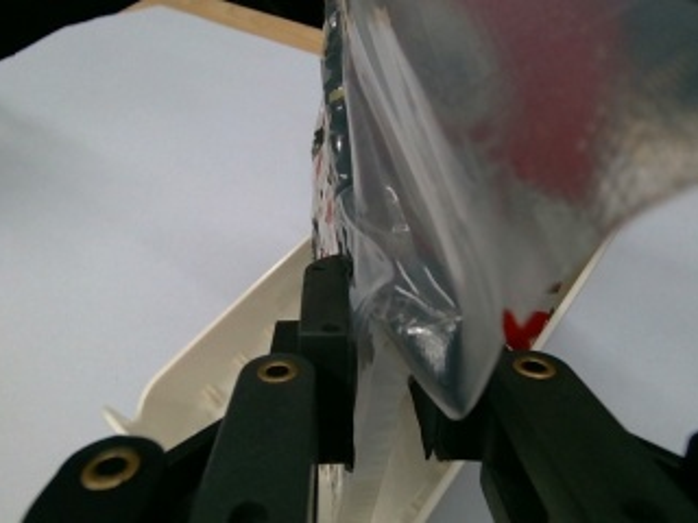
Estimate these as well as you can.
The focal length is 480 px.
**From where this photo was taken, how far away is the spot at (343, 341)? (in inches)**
Measured from the camera, the spot at (343, 341) is 3.0in away.

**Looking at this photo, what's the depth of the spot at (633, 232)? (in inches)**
Along the camera's viewing axis, the spot at (633, 232) is 13.4in out.

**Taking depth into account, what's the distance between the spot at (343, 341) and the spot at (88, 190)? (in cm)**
A string stretched from the spot at (343, 341) to the spot at (88, 190) would measure 41.0cm.

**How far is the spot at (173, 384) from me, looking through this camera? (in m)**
In camera coordinates, the spot at (173, 384) has a depth of 0.242m.

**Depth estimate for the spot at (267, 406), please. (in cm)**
The estimated depth of the spot at (267, 406) from the camera is 6.4cm.

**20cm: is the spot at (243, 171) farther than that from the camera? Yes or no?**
yes

